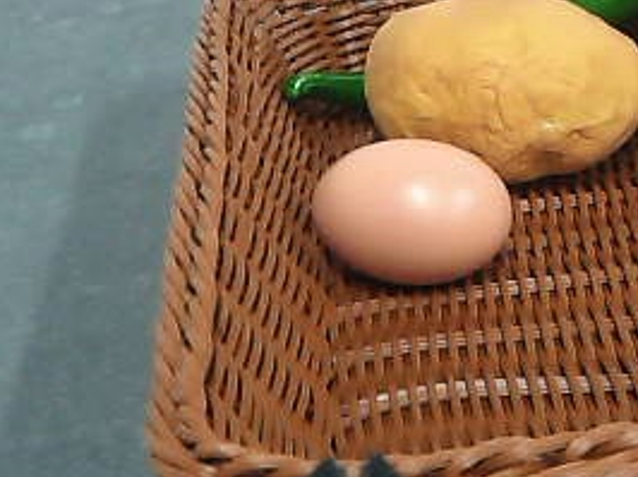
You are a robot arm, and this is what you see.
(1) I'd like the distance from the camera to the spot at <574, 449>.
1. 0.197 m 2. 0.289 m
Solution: 1.
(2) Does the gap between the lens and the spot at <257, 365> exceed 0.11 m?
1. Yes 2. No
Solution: 1.
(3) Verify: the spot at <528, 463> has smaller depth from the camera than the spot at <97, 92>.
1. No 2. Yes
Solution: 2.
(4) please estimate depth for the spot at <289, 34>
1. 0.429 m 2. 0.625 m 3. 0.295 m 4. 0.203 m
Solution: 1.
